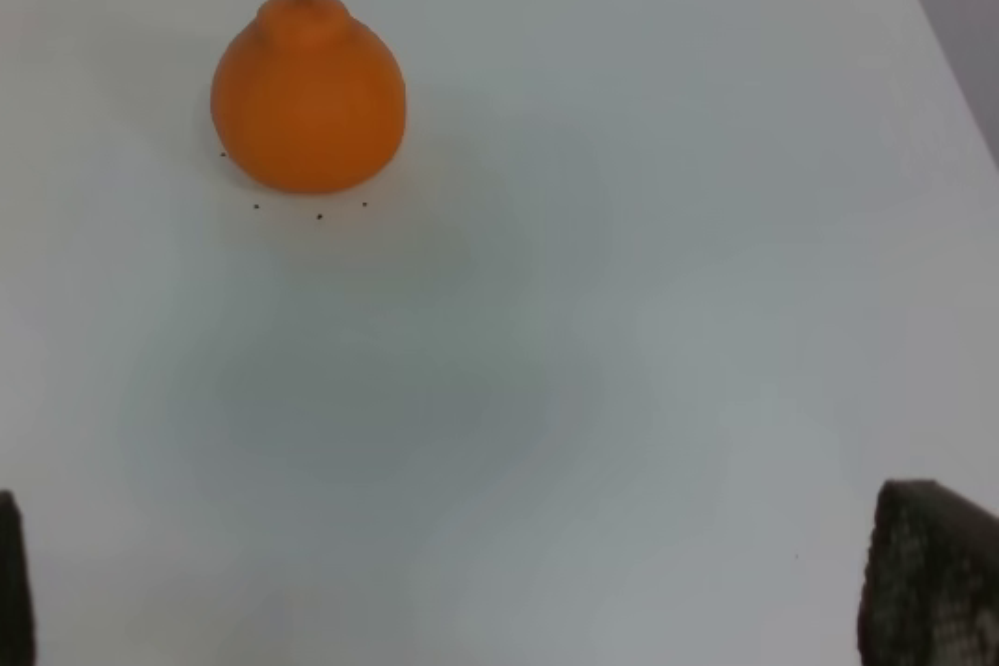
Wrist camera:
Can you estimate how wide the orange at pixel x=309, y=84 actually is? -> Best guess: 81 mm.
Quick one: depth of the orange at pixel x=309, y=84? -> That's 444 mm.
